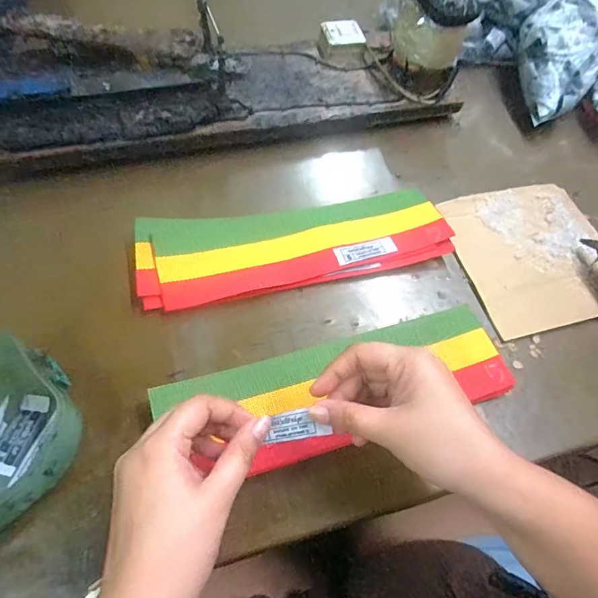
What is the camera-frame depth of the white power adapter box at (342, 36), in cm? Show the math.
Edge pixels: (318, 40), (366, 40)
Real span across the line of sight: about 5.9 cm
Span in pixels = 366 - 318 = 48 px
Focal length: about 430 px
Depth = focal length * real span / span in pixels = 430 * 5.9 / 48 = 52.9 cm
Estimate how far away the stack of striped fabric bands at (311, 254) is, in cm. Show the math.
Edge pixels: (136, 268), (453, 231)
Real span across the line of sight: about 30.0 cm
Span in pixels = sqrt((453 - 136)^2 + (268 - 231)^2) = 319 px
Depth = focal length * real span / span in pixels = 430 * 30.0 / 319 = 40.4 cm
